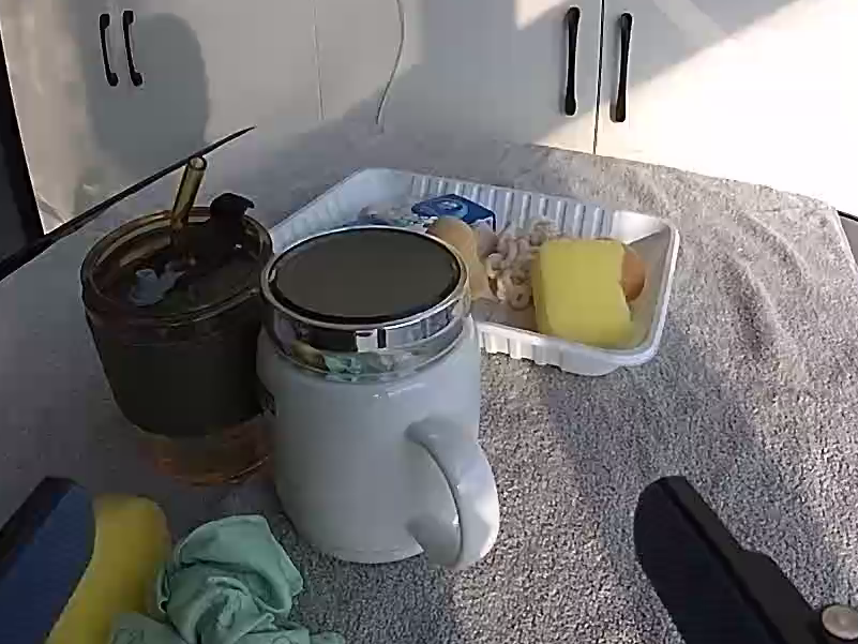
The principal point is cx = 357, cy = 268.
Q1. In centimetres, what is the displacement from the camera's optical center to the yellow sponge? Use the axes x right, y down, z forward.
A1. [13.0, -0.2, 36.9]

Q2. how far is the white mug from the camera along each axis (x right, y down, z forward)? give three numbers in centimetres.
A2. [0.5, 5.0, 22.4]

